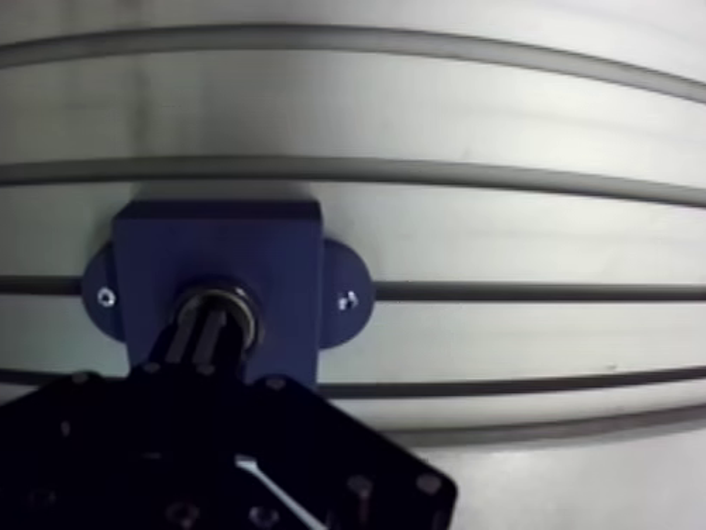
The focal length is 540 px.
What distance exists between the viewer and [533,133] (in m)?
0.204

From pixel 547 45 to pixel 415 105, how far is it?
6.0 cm

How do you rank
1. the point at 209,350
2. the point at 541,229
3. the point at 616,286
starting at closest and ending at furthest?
the point at 209,350, the point at 541,229, the point at 616,286

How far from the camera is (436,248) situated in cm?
21.8

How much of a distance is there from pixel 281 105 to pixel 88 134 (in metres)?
0.076

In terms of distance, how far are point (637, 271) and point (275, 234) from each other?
17.0 cm

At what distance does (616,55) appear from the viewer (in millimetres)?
194

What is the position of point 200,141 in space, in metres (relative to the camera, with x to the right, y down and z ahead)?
(-0.056, -0.046, 0.192)

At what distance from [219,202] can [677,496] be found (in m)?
0.333

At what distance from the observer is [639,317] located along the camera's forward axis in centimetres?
24.3

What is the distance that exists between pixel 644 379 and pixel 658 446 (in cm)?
4.5

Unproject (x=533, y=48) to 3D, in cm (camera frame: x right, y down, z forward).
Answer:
(7.4, -8.7, 19.7)

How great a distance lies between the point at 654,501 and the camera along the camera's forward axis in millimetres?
286

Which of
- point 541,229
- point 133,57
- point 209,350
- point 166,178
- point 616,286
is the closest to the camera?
point 209,350

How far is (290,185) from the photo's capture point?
20.3 centimetres

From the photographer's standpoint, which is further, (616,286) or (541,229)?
(616,286)

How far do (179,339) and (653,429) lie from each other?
0.259 m

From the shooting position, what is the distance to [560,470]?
0.261 m

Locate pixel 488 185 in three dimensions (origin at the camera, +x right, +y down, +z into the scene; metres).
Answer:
(0.056, -0.033, 0.216)

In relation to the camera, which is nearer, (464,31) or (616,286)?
(464,31)

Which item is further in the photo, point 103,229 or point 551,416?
point 551,416

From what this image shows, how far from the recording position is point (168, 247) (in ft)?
0.596

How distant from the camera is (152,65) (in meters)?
0.180
